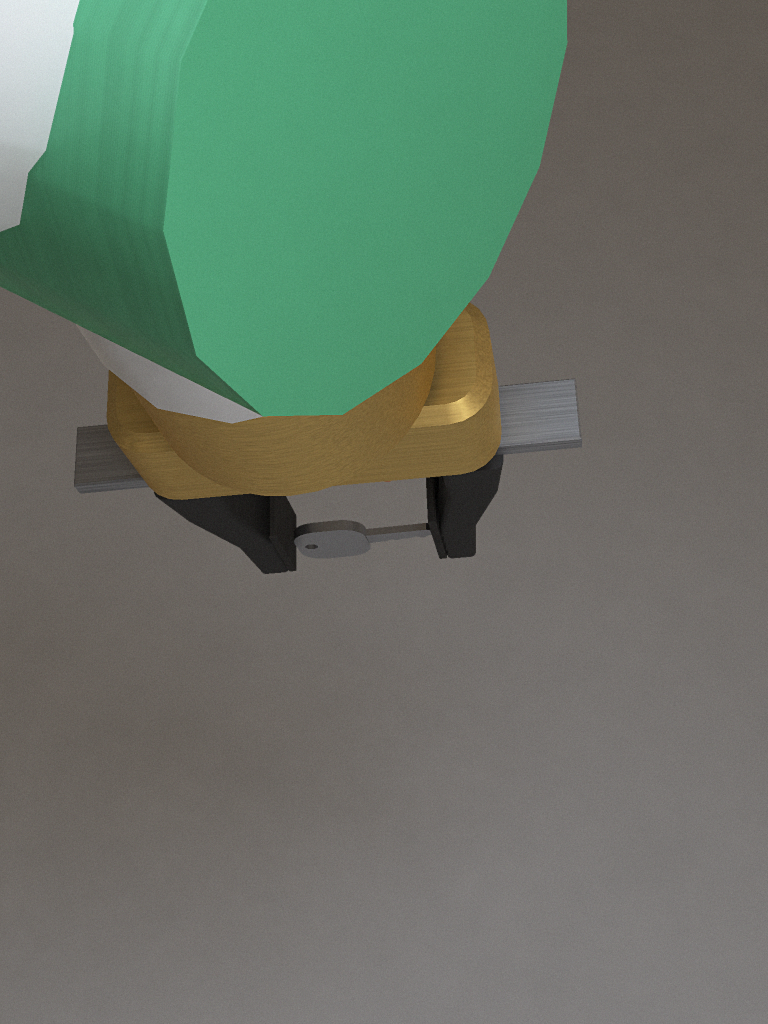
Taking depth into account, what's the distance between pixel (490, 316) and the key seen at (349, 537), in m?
0.896
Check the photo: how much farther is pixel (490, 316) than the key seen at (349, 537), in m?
0.870
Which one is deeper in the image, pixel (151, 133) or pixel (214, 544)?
pixel (214, 544)
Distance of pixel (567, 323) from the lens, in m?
1.307
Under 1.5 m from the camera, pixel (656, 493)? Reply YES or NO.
YES
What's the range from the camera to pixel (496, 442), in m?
0.361
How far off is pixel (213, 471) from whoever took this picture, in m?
0.325
